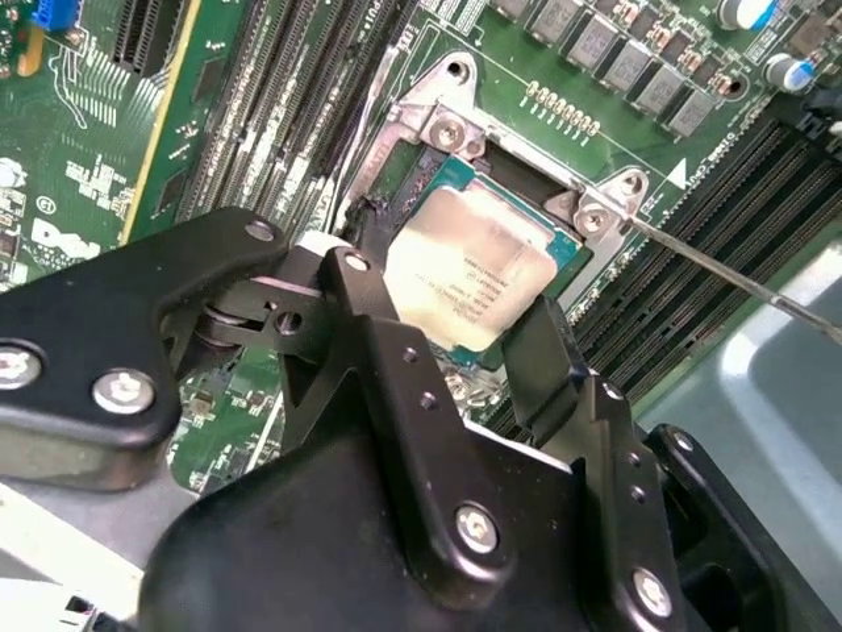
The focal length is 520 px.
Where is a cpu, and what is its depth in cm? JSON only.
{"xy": [467, 256], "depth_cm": 14.4}
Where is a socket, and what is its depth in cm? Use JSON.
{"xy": [449, 131], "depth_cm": 13.0}
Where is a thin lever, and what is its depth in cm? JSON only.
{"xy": [737, 277], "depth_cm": 15.2}
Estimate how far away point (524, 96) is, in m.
0.130
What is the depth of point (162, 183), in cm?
12.0
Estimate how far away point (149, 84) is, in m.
0.130
